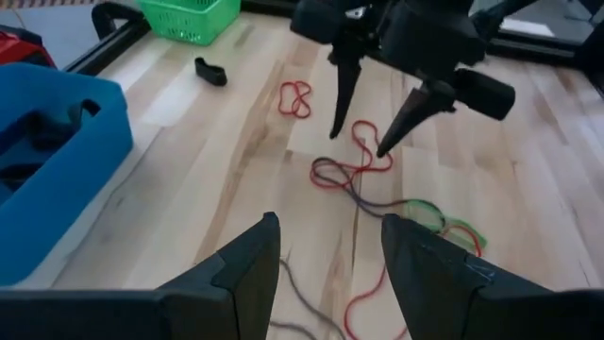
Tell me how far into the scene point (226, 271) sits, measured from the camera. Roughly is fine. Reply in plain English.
Relative to the camera, point (226, 271) sits at a depth of 0.07 metres.
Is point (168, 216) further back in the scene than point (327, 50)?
No.
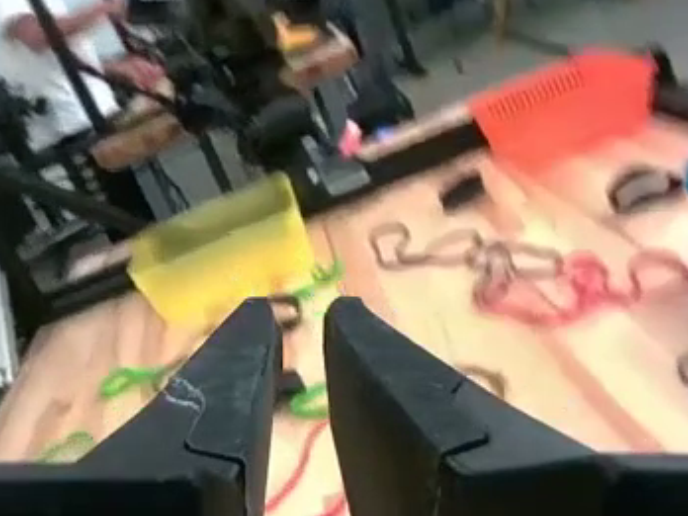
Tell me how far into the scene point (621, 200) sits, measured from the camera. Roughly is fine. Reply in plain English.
Relative to the camera, point (621, 200) sits at a depth of 0.55 metres.
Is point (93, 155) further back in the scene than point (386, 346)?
Yes.
